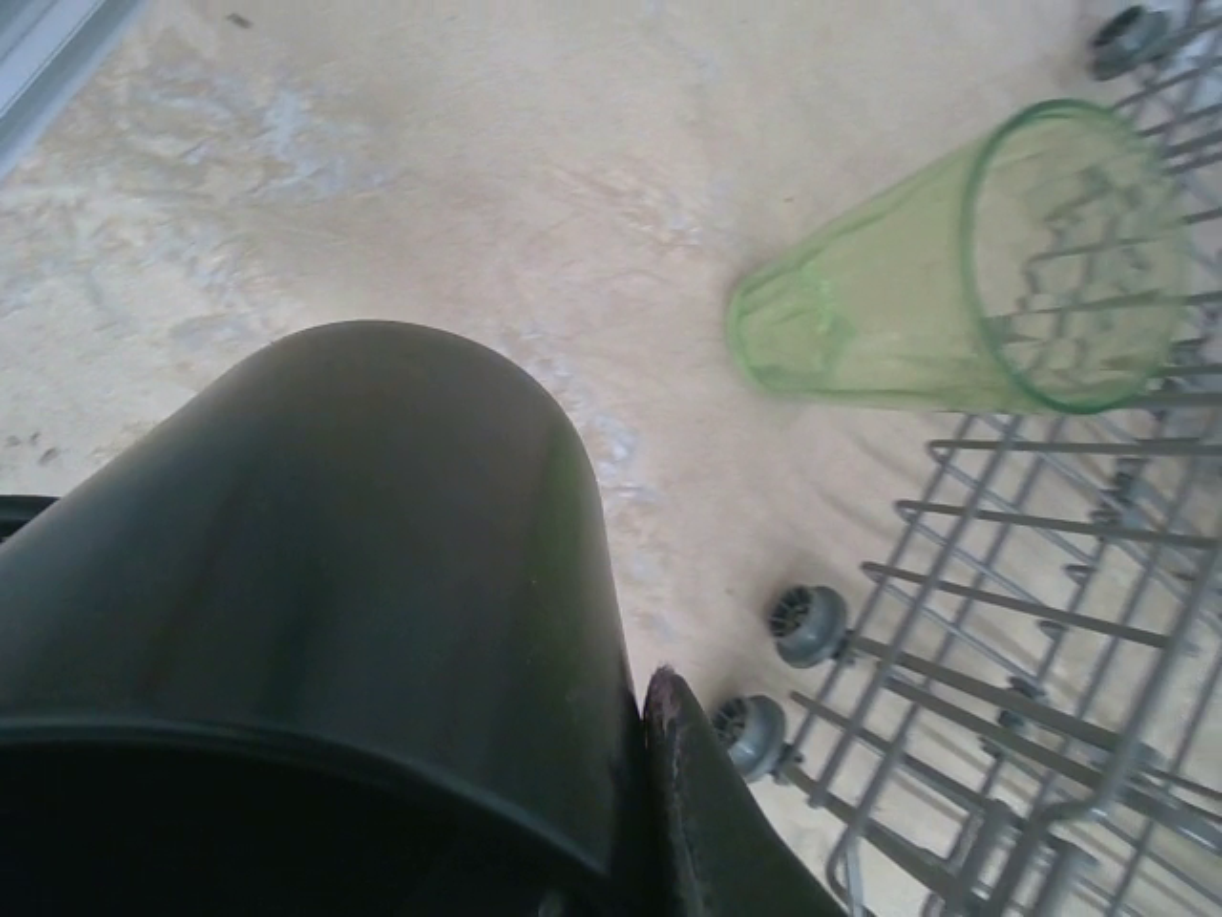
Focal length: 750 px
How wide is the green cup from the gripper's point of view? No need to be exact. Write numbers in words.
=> Seven centimetres.
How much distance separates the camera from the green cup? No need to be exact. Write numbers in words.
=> Twenty-five centimetres.
